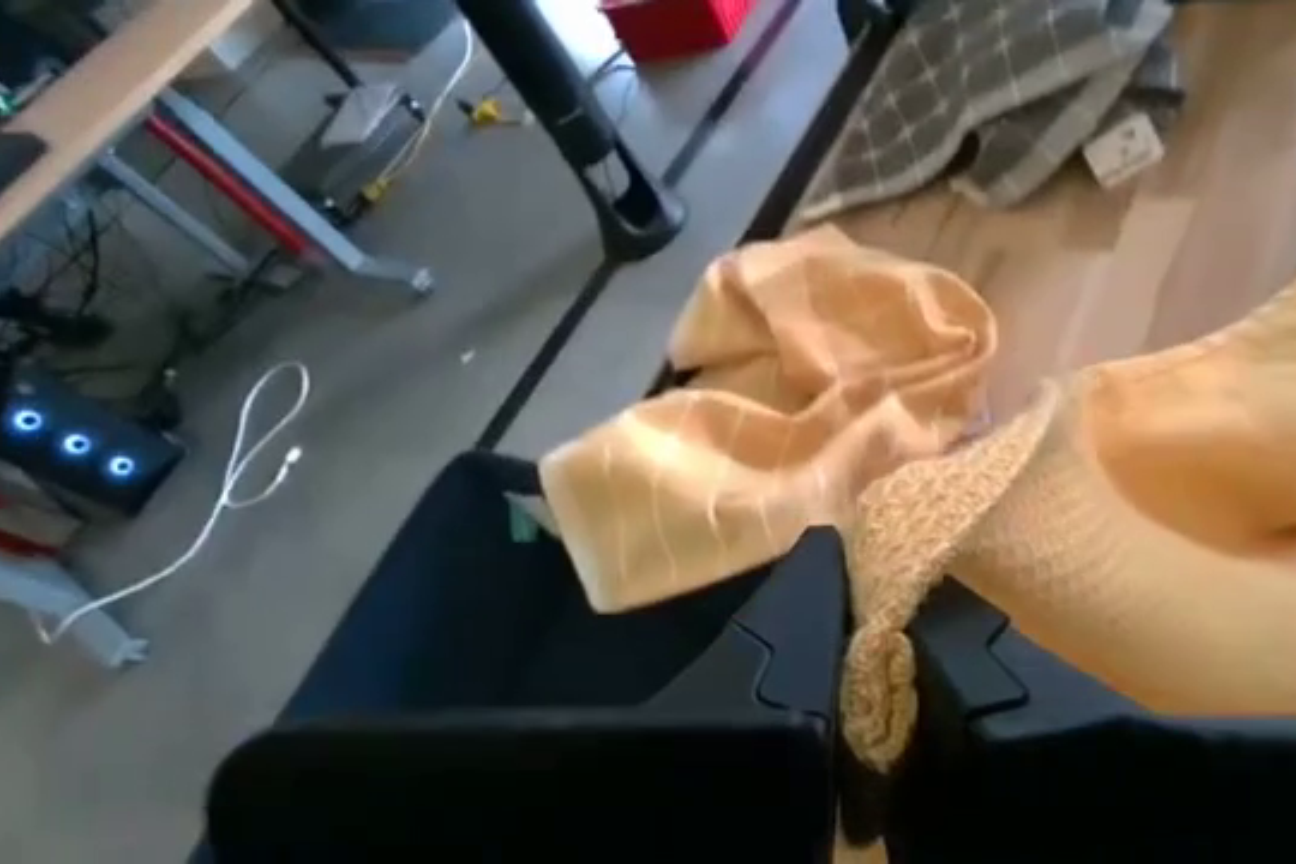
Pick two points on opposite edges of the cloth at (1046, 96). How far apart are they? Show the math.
True span ≈ 24.8 cm
Edges: (855, 111), (1180, 87)
Span in pixels = √((1180 - 855)² + (111 - 87)²) = 326 px
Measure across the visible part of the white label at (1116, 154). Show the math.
True span ≈ 5.0 cm
Edges: (1093, 169), (1155, 132)
Span in pixels = √((1155 - 1093)² + (169 - 132)²) = 72 px
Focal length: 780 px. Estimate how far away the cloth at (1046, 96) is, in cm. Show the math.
Distance from the camera = focal length × true span / span in pixels = 780 × 24.8 / 326 = 59.3 cm
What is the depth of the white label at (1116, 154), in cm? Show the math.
Distance from the camera = focal length × true span / span in pixels = 780 × 5.0 / 72 = 54.2 cm
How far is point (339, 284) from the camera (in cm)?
264.2
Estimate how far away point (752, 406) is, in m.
0.449
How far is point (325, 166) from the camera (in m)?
2.973
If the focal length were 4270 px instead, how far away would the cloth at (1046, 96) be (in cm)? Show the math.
Distance from the camera = focal length × true span / span in pixels = 4270 × 24.8 / 326 = 324.8 cm
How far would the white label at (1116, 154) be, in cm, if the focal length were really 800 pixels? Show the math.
Distance from the camera = focal length × true span / span in pixels = 800 × 5.0 / 72 = 55.6 cm
